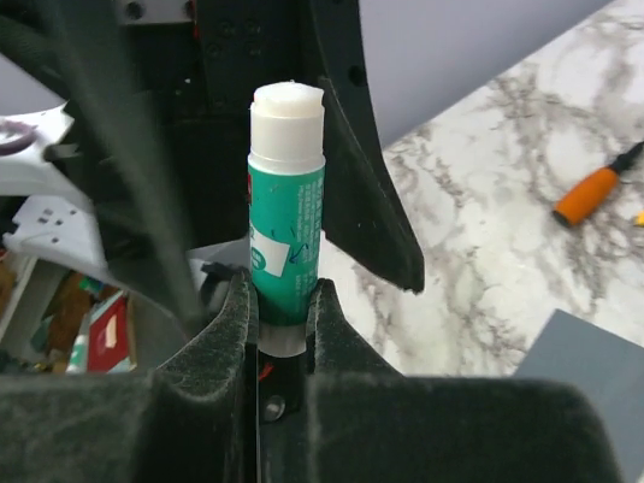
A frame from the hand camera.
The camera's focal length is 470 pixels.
- Which sits further from the lens, the spot at pixel <485, 194> or the spot at pixel <634, 249>?
- The spot at pixel <485, 194>.
- Please tell me the depth of the spot at pixel <414, 367> as seen from the camera.
- About 48.0 cm.
- Seen from the camera, which is farther off, the spot at pixel <610, 51> or the spot at pixel <171, 107>?
- The spot at pixel <610, 51>.
- Which of these two is further from the camera: the spot at pixel <13, 240>, the spot at pixel <49, 65>?
- The spot at pixel <13, 240>.
- How far apart, point to point, are the spot at pixel <634, 249> and the spot at pixel <414, 367>?
- About 22.6 cm.
- Quick check: how far is the spot at pixel <485, 194> from the spot at pixel <171, 107>?
- About 44.9 cm.
